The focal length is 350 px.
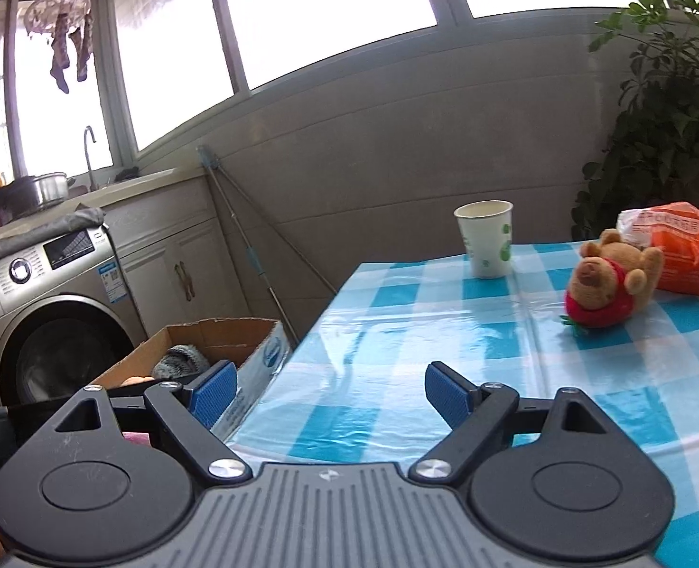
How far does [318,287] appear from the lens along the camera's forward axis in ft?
3.905

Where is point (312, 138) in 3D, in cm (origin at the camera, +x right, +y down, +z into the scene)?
(-10.8, -44.0, 100.5)

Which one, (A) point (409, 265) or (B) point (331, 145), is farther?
(B) point (331, 145)

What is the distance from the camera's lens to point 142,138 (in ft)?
4.301

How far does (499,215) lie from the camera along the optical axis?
36.0cm

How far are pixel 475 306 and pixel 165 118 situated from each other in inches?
56.88

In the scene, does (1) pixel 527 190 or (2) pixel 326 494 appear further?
(1) pixel 527 190

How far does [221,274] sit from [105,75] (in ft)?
4.096

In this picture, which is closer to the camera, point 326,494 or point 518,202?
point 326,494

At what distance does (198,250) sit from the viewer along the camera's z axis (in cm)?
116.6

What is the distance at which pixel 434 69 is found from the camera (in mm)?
790

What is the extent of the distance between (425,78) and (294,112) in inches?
16.33

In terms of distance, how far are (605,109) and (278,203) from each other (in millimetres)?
1039

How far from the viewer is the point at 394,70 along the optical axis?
0.832 m

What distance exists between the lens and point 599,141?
26.76 inches

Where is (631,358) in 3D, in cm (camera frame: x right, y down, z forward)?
(21.9, 5.8, 20.4)

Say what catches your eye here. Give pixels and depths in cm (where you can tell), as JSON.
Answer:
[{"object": "leafy green plant", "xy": [670, 123]}, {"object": "orange plastic packet", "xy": [670, 251]}, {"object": "silver front-loading washing machine", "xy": [53, 308], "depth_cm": 60.8}, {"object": "blue-and-white checked tablecloth", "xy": [447, 360]}]

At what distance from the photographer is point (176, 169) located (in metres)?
1.082
